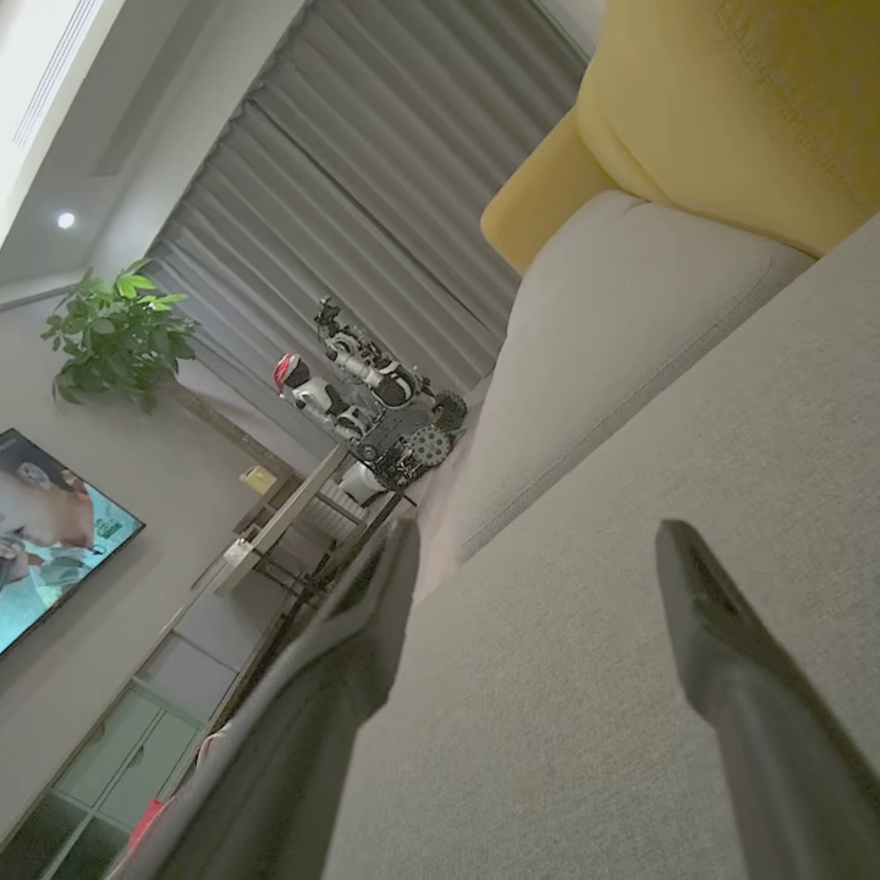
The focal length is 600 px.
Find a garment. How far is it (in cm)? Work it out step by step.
Pixel: (37, 590)
Edges: (23, 542), (67, 591)
Size in the image = √((67 − 23)² + (591 − 542)²) = 66 px
Actual size ≈ 26.8 cm
Depth = focal length × actual size / size in the image = 600 × 26.8 / 66 = 243.6 cm
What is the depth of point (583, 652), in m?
0.312
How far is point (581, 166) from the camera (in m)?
2.584
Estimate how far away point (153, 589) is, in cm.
275.6
